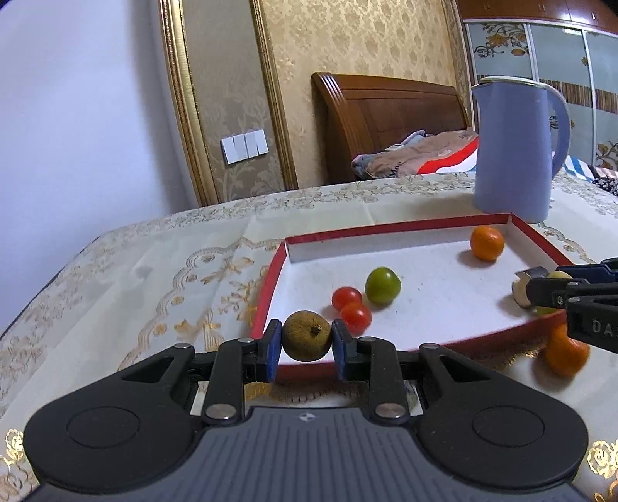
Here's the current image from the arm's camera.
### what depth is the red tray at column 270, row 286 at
287 mm

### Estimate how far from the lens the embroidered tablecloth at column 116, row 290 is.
380 mm

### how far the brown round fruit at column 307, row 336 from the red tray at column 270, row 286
155 mm

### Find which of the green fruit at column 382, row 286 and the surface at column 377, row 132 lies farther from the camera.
the surface at column 377, row 132

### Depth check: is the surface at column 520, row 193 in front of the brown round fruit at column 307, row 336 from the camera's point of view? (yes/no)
no

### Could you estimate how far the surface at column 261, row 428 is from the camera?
55 mm

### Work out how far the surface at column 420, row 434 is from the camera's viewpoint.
50 mm

